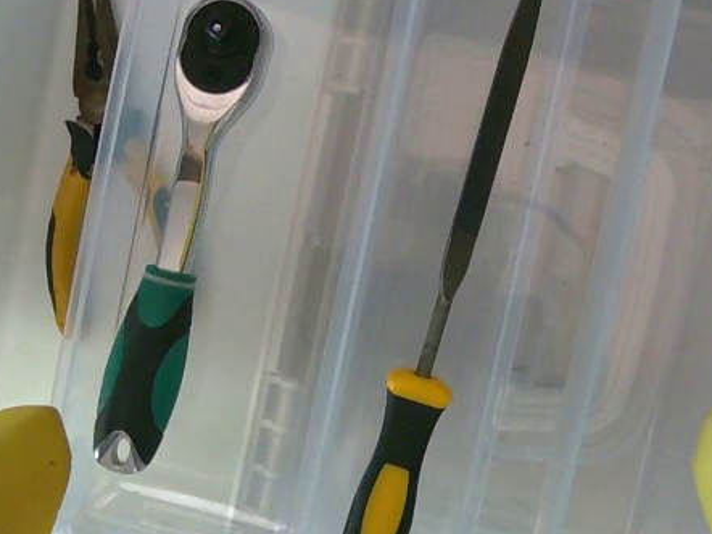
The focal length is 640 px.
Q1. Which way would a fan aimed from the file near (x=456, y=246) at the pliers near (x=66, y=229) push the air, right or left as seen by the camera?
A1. left

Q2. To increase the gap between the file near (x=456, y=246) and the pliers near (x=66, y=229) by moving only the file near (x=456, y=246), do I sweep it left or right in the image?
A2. right

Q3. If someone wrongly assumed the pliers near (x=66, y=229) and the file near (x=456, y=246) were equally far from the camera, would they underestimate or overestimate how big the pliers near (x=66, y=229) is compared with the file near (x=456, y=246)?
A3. underestimate

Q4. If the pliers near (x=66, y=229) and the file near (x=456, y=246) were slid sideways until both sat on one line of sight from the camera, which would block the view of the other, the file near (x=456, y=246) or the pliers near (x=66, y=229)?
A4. the file

